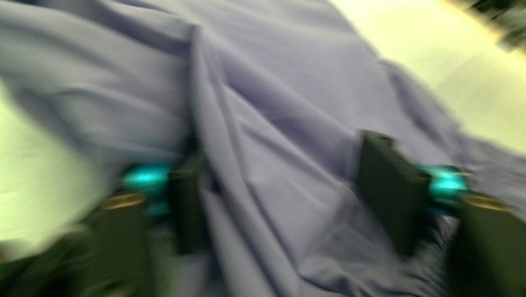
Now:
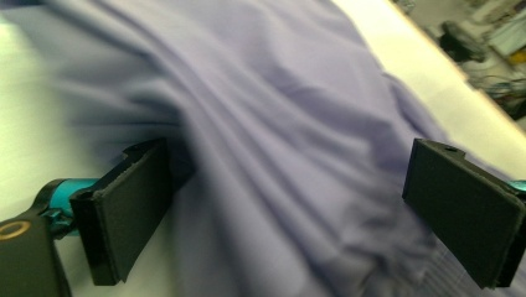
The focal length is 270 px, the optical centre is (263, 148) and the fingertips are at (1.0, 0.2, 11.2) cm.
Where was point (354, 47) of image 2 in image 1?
[339, 39]
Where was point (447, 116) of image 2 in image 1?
[473, 93]
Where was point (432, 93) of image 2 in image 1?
[451, 67]
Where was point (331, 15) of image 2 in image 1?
[312, 4]
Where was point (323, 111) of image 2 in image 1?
[303, 134]
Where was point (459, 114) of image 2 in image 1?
[490, 86]
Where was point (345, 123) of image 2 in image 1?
[324, 142]
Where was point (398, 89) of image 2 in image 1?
[400, 78]
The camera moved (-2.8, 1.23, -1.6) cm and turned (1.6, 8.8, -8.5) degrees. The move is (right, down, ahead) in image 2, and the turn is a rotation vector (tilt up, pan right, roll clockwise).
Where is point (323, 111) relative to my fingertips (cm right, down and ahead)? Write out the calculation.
In image 1: (303, 134)
Lens distortion: small
With the camera's turn undone = (303, 134) rotated by (-1.6, -8.8, 8.5) degrees = (262, 145)
Disparity in x = 262 - 323 = -61 px
Pixels from centre = 262 - 263 = -1 px
Depth = (focal length * move right - pixels from centre * move ahead) / disparity = (270 * (-2.8) - (-1) * (-1.6)) / (-61) = (-756 - 1.6) / (-61) = -757.6 / (-61) = 12.4 cm
Right of the camera = (x - centre x) * depth / focal length = (323 - 263) * 12.4 / 270 = 2.8 cm
Down from the camera = (y - centre y) * depth / focal length = (111 - 148) * 12.4 / 270 = -1.7 cm
Offset = (right, down, depth) - fingertips = (2.8, -1.7, 12.4) - (1.0, 0.2, 11.2) = (1.8, -1.9, 1.2) cm
Between the fingers? no
